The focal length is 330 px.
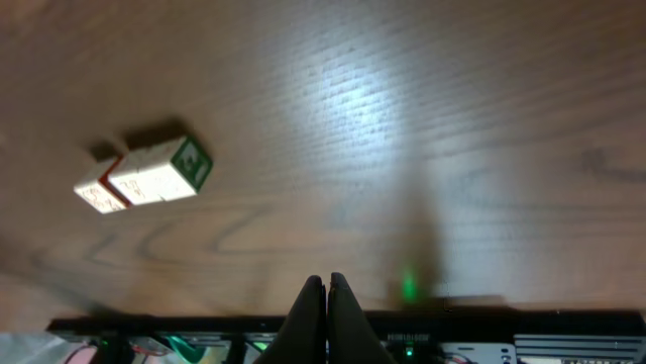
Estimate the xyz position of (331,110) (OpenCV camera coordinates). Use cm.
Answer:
(0.7, -4.1, 19.2)

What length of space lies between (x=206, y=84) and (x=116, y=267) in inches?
12.83

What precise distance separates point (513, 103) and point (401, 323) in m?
0.274

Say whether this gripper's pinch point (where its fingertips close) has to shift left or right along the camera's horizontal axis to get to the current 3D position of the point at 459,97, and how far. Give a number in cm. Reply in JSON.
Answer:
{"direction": "right", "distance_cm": 7.4}

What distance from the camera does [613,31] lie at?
0.457 ft

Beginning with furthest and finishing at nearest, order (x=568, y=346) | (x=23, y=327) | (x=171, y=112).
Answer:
(x=23, y=327), (x=568, y=346), (x=171, y=112)

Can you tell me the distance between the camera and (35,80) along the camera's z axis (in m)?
0.214

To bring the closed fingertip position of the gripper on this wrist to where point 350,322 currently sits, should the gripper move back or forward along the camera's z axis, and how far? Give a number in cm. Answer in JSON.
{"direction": "back", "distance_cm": 3.0}

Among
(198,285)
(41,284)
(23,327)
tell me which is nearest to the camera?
(198,285)

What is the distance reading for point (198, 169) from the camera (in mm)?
227

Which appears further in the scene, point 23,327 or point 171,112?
point 23,327

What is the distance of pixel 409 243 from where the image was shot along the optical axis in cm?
26.8

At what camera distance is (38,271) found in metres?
0.462

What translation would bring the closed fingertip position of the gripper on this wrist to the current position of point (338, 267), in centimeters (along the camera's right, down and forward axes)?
(1.8, 4.8, 21.8)

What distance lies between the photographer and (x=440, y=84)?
169 mm

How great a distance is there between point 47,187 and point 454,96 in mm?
353

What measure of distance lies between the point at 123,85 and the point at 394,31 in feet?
0.547

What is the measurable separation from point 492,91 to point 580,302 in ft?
0.790

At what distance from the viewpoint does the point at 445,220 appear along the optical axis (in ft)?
0.792

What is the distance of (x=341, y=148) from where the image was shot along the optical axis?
0.689 feet

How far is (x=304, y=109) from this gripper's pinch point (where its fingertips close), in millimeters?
126

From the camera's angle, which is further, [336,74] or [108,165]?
[108,165]

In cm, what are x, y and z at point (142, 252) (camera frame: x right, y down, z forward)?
(-19.7, 8.0, 36.3)

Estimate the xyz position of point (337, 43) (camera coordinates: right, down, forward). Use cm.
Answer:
(0.9, -6.8, 16.3)

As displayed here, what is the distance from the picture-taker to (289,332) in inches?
2.44

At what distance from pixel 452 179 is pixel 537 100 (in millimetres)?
66

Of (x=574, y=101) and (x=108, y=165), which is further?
(x=108, y=165)
